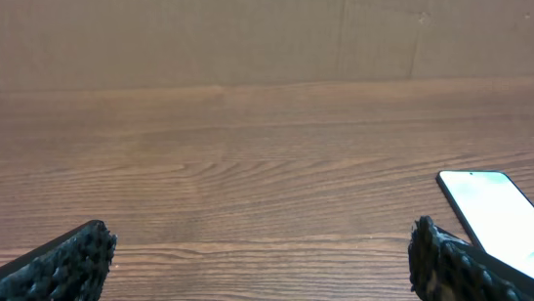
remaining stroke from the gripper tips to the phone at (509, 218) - 16 cm
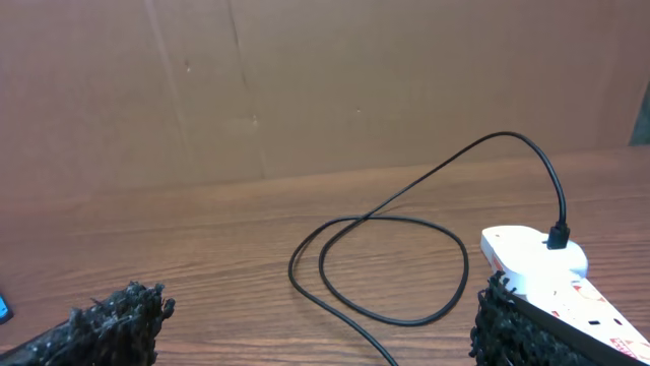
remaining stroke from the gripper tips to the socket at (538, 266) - 15 cm
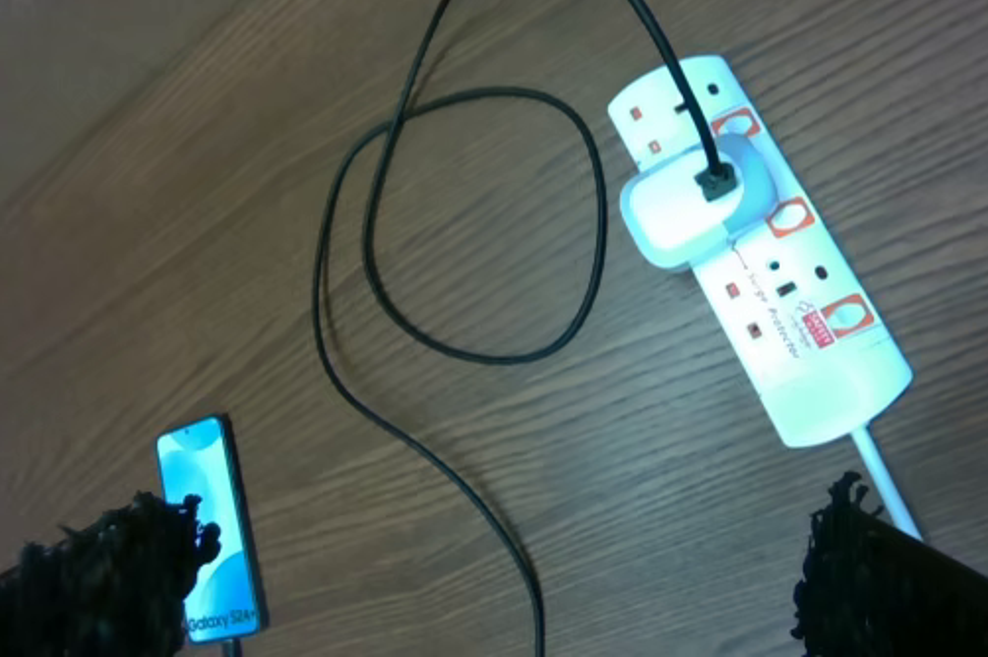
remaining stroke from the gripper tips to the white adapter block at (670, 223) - 22 cm
